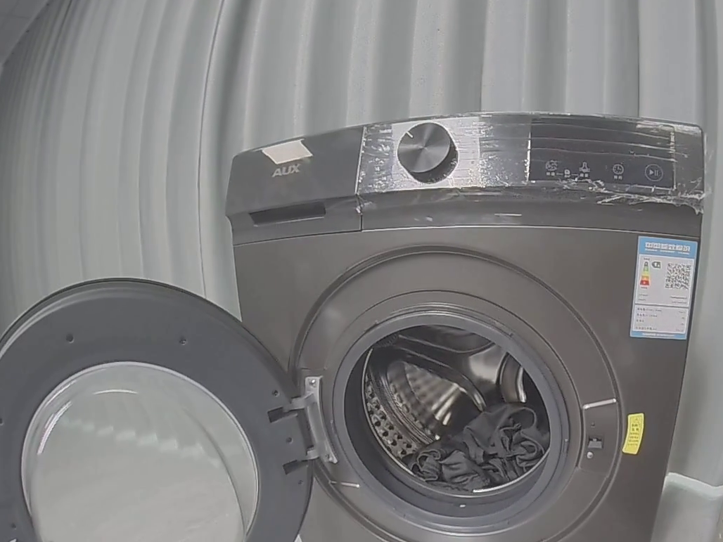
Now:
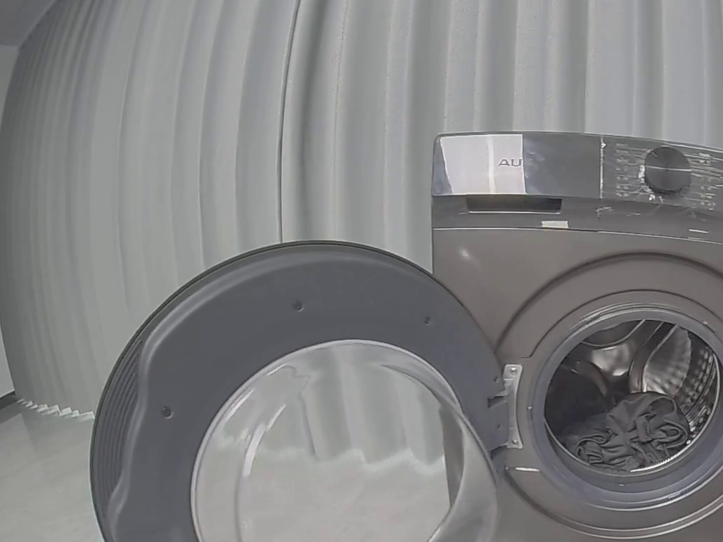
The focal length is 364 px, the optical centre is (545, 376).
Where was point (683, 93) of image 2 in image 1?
[585, 72]
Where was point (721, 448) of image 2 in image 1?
[551, 473]
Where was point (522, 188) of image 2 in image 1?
[289, 194]
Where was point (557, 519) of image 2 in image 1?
[386, 538]
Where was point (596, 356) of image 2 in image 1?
[473, 363]
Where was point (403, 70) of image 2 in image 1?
[303, 80]
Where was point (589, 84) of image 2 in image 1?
[485, 73]
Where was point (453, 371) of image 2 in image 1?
[220, 386]
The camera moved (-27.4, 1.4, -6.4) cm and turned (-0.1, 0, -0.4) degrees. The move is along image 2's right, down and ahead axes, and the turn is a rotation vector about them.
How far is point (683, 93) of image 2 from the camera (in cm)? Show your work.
In image 1: (585, 72)
Lens distortion: too large to triangulate
Depth by eye ≈ 80.6 cm
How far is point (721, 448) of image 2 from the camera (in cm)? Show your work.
In image 1: (551, 473)
Lens distortion: too large to triangulate
Depth by eye ≈ 54.0 cm
